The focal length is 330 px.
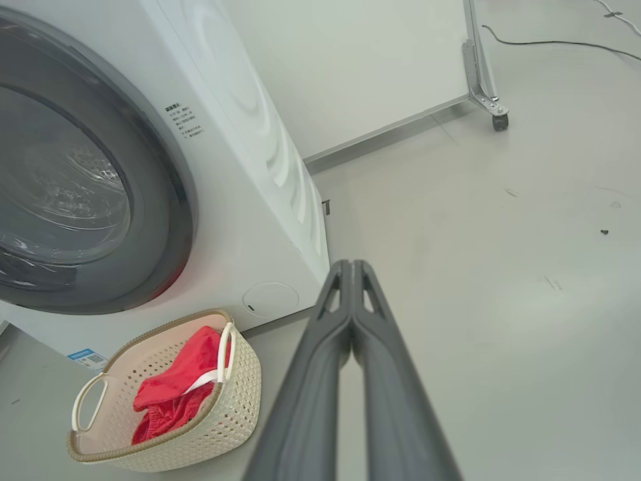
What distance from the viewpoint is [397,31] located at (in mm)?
913

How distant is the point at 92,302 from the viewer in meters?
0.57

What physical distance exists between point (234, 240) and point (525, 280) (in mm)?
478

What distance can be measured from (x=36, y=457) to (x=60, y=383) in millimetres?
224

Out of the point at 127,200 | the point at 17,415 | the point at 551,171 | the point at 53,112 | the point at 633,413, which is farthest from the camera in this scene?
the point at 17,415

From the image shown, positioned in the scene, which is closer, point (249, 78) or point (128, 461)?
point (128, 461)

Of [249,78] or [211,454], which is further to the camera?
[249,78]

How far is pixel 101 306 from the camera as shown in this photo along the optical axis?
0.58 metres

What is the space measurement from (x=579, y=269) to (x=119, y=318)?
812 millimetres

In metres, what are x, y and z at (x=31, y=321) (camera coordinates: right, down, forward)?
(-0.571, 0.158, 0.636)

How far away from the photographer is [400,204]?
2.690 feet

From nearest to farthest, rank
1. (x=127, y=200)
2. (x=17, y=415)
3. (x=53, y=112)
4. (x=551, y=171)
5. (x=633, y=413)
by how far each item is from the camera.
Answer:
(x=633, y=413), (x=53, y=112), (x=127, y=200), (x=551, y=171), (x=17, y=415)

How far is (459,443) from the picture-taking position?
375mm

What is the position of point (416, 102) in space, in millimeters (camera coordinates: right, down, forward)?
(291, -421, 1014)

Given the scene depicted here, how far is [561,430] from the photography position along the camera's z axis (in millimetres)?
334

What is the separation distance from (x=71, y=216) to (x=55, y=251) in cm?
7.5

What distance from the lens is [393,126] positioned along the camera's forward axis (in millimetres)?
1056

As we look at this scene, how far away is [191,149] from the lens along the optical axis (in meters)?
0.46

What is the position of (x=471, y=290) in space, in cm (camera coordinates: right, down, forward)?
(25.4, 8.4, 53.4)

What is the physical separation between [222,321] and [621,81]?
43.59 inches

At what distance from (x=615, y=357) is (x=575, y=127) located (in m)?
0.59

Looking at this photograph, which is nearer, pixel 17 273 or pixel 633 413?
pixel 633 413

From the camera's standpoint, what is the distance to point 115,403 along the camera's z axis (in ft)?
1.91
